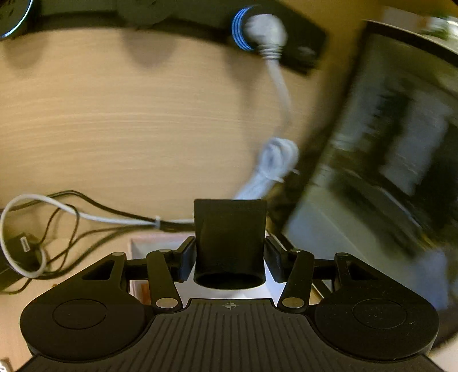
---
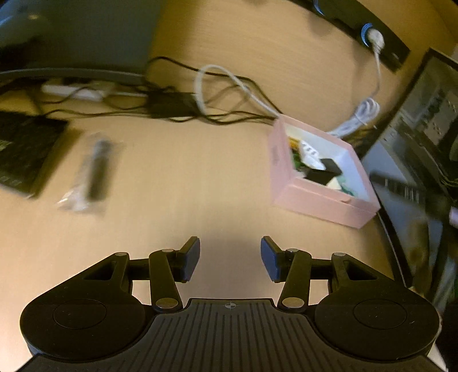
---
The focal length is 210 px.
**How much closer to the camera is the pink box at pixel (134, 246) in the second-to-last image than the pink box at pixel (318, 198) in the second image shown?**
64 mm.

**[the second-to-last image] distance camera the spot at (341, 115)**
246 mm.

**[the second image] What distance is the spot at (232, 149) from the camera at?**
383 mm.

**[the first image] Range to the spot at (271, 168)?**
318 mm.

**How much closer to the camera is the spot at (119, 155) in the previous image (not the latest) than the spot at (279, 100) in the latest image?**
214 mm.

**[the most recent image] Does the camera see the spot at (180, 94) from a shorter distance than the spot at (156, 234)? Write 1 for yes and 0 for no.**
0

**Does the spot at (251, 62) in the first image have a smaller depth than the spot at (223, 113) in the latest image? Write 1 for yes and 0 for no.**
1

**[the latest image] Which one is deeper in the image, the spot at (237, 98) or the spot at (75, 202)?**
The spot at (237, 98).

